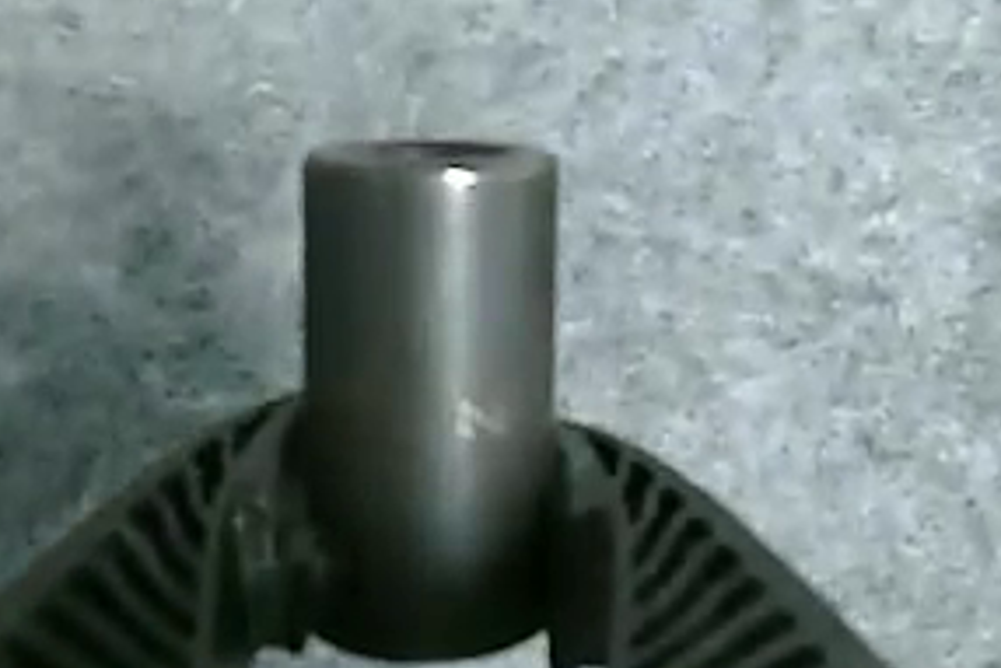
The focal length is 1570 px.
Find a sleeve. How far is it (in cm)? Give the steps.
Pixel: (432, 330)
Edge pixels: (302, 400), (554, 400)
Span in pixels = 554 - 302 = 252 px
Physical span ≈ 1.8 cm
Depth = focal length · physical span / span in pixels = 1570 · 1.8 / 252 = 11.2 cm
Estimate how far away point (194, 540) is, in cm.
9.5
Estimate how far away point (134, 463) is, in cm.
17.4
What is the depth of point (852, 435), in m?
0.19
